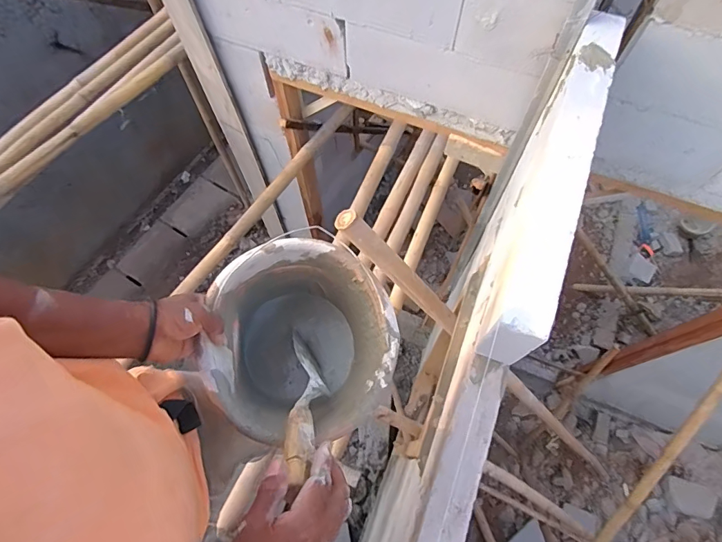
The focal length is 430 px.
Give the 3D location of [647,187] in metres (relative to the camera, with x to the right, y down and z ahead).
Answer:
(0.893, -0.262, 1.336)

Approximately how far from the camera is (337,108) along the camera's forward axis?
6.146 feet

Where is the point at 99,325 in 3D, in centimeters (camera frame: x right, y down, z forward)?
(-26.2, 5.5, 43.0)

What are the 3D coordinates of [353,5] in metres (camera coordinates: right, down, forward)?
(-0.022, -0.758, 1.225)

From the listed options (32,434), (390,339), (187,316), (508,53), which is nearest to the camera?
(32,434)

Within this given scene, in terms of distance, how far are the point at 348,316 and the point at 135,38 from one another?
6.727ft

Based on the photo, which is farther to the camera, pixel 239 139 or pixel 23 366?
pixel 239 139

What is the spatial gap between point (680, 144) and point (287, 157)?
1.562 m

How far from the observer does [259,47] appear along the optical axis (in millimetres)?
1523

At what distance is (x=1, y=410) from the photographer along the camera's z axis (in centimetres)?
18.2

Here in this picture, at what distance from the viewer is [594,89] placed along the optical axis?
0.858 meters

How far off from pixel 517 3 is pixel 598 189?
691mm

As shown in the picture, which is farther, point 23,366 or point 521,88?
point 521,88

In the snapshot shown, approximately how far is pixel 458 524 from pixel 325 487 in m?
0.464

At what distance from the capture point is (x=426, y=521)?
748 millimetres

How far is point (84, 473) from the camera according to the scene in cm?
23.9

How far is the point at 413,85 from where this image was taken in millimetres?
1378

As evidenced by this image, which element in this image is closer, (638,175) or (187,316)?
(187,316)

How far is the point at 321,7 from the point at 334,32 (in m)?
0.079

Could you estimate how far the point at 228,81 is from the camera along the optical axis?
1.824 m

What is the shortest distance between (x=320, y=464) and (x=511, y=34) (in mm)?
1111

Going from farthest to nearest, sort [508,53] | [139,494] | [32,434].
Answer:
[508,53], [139,494], [32,434]

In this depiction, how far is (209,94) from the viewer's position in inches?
75.75
